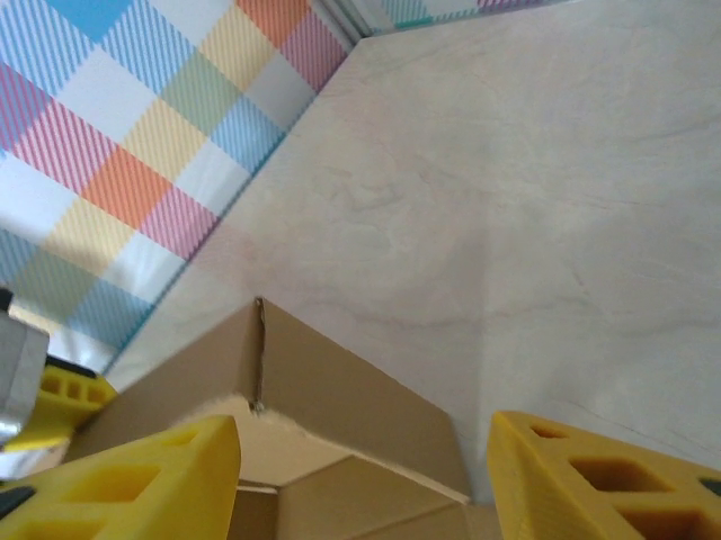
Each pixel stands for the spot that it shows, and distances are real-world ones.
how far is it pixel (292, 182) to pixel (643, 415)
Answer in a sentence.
From pixel (292, 182) to pixel (643, 415) it is 46.7 centimetres.
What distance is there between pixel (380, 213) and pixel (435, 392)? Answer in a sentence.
The distance from pixel (380, 213) to pixel (435, 392) is 19.4 centimetres.
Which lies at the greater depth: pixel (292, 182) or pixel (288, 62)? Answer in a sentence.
Of pixel (292, 182) and pixel (288, 62), the camera is farther from pixel (288, 62).
